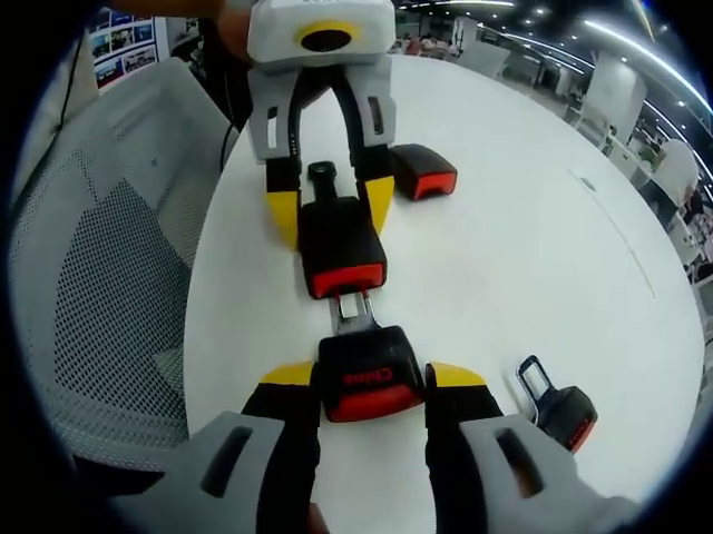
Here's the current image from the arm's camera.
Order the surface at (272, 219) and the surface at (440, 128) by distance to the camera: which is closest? the surface at (272, 219)
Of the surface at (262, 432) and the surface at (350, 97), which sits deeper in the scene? the surface at (350, 97)
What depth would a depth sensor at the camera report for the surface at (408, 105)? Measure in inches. 14.0 inches
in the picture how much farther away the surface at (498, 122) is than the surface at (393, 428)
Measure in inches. 9.3 inches
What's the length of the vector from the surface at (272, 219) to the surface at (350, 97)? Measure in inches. 5.0 inches
